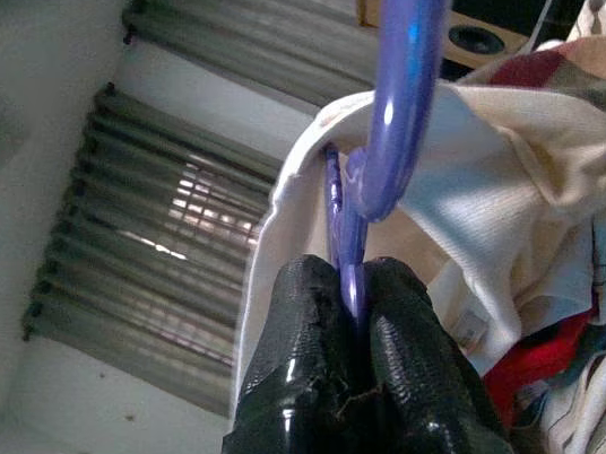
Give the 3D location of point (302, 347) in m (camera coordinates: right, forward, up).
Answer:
(0.000, 0.063, -0.017)

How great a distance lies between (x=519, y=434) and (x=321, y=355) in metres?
0.20

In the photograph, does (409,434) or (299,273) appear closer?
(409,434)

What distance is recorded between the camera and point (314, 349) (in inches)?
2.48

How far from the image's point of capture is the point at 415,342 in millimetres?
66

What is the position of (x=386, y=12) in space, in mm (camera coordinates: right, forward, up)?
(10, 52, 25)

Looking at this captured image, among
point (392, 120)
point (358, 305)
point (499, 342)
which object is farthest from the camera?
point (499, 342)

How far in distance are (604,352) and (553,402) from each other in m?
0.04

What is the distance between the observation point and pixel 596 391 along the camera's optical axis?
181 mm

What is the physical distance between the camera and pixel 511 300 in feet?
0.49

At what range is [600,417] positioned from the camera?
179 mm

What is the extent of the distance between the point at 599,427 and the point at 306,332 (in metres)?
0.18

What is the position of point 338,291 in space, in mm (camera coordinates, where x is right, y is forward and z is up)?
(6, 78, -11)

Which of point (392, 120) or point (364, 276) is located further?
point (364, 276)

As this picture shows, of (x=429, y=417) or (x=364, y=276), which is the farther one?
(x=364, y=276)

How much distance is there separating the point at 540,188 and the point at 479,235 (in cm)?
2.8

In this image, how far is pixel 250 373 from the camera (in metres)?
0.07

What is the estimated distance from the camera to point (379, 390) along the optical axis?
6.4 cm

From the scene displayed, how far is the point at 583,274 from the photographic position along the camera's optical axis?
165 mm

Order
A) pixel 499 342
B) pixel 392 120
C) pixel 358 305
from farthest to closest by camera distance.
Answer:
pixel 499 342, pixel 358 305, pixel 392 120

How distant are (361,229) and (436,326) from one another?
0.02 meters

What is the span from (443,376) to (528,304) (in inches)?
5.11

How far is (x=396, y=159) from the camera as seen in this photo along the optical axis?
0.06 meters
